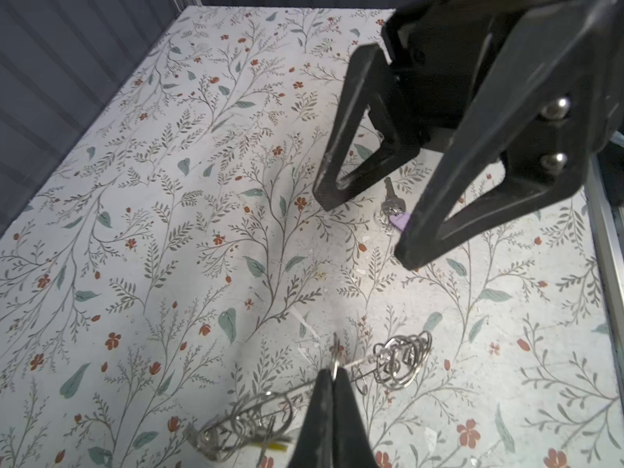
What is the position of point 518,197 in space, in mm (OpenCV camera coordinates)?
(85, -14, 101)

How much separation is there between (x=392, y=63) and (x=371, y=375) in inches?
9.00

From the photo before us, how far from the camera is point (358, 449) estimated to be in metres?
0.06

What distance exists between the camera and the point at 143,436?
250mm

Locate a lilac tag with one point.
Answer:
(398, 220)

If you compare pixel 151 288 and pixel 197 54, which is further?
pixel 197 54

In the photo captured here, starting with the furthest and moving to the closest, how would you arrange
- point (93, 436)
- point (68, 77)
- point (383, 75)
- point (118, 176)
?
point (68, 77)
point (118, 176)
point (93, 436)
point (383, 75)

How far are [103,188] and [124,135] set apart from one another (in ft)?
0.32

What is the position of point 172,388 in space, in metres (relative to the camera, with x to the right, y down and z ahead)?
(-0.132, 0.138, 0.263)

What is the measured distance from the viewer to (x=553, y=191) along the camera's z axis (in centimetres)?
10.0

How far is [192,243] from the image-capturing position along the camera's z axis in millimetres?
330

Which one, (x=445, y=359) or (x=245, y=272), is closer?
(x=445, y=359)

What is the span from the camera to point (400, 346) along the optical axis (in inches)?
9.47

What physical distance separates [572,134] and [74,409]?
0.42 metres

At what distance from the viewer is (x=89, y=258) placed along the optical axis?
1.135 ft

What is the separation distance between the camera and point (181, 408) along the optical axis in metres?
0.25

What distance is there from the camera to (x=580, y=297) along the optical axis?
0.23 m

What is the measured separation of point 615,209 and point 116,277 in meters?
0.56
